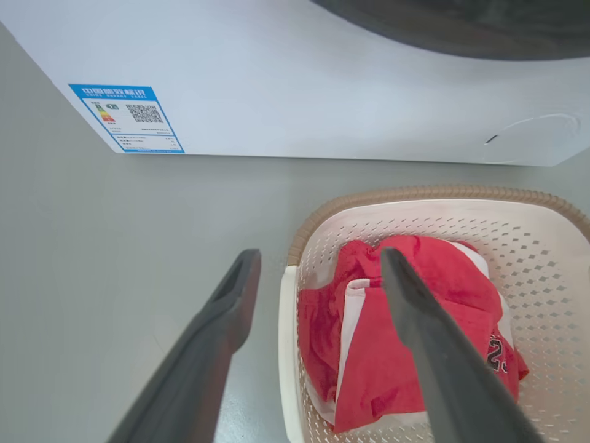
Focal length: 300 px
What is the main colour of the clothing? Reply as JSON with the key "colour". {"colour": "red"}
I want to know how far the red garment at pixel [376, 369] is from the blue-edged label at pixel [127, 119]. 33.7 cm.
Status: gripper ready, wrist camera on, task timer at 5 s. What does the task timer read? The task timer reads 5 s.
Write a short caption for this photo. Gripper above clothing in a basket
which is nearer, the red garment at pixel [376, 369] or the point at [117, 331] The red garment at pixel [376, 369].
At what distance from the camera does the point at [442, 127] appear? 29.4 cm.
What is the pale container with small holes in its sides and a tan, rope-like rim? A laundry basket
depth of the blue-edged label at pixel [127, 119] 31.2 cm.
